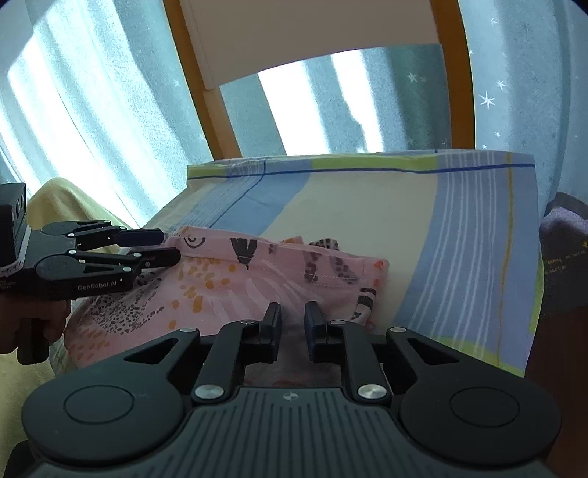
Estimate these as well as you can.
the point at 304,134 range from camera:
49.8 cm
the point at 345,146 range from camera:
48.8 cm
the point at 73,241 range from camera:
18.4 cm
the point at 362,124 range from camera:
44.3 cm
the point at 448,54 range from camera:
17.3 cm
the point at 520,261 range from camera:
14.9 cm
